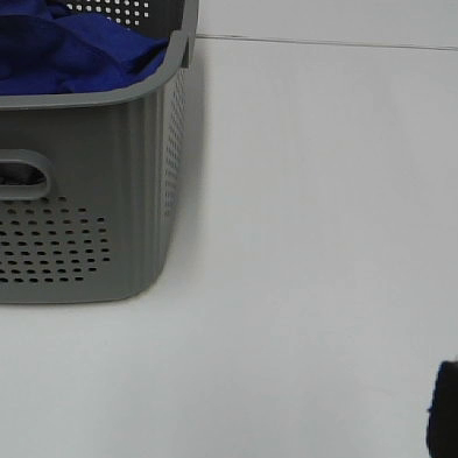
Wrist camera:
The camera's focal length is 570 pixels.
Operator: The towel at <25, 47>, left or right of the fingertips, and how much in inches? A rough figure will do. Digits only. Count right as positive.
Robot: -6
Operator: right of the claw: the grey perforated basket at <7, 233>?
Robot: No.
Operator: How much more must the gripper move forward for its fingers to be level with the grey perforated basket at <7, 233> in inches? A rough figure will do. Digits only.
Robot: 9
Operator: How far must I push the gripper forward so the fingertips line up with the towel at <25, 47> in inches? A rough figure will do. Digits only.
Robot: 16
